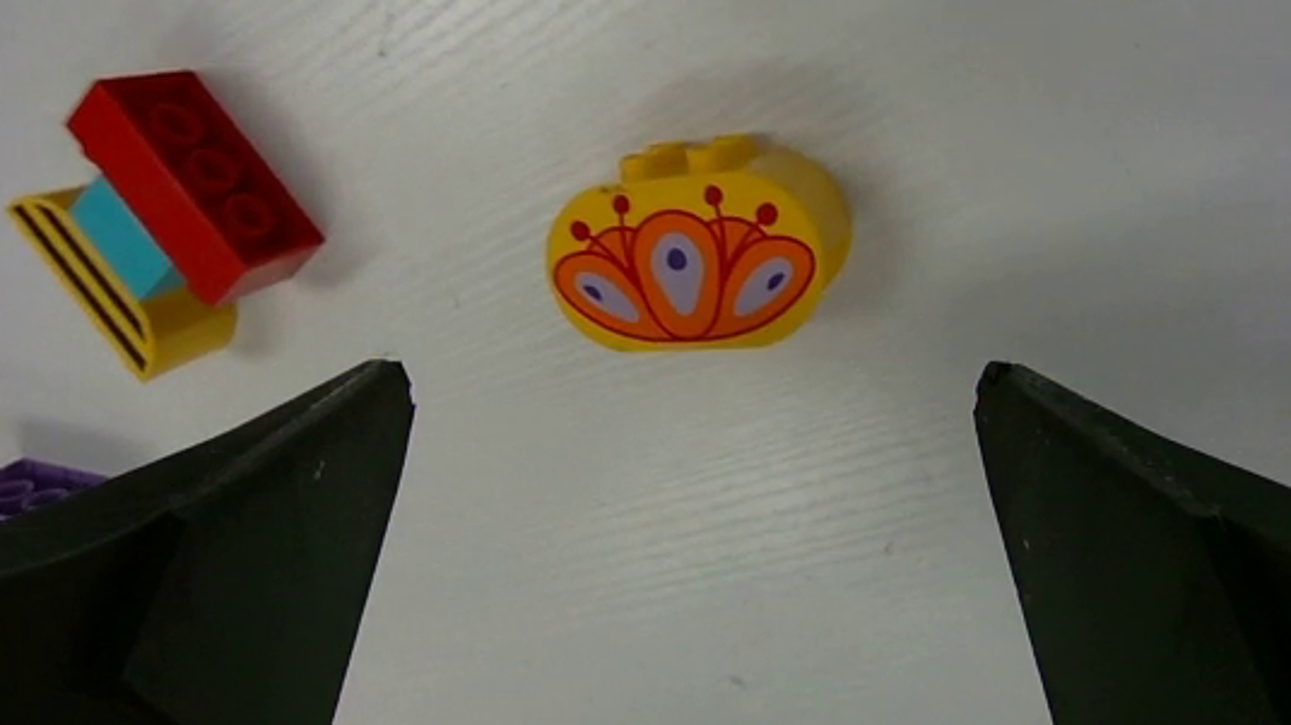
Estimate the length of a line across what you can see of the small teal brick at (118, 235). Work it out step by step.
True size ~ 3.4 cm
Endpoints: (84, 192), (163, 292)
Apparent size = sqrt((163 - 84)**2 + (292 - 192)**2) = 127 px
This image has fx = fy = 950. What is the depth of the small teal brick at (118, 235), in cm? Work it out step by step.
Depth = focal length * true size / apparent size = 950 * 3.4 / 127 = 25.4 cm
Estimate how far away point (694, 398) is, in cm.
24.2
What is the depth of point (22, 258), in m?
0.310
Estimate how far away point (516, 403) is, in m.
0.260
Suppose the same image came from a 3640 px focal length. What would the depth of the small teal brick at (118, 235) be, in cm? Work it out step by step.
Depth = focal length * true size / apparent size = 3640 * 3.4 / 127 = 97.4 cm
